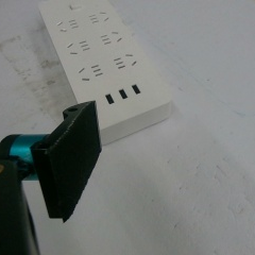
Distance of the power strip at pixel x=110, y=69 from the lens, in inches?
9.7 inches.
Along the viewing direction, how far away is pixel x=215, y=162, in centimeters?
21.4 centimeters.
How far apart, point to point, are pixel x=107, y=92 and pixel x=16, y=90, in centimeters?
11.4 centimeters.
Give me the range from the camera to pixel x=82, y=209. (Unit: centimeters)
20.5 centimeters.
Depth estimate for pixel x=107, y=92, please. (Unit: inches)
9.1 inches.
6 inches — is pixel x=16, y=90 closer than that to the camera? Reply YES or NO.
NO.
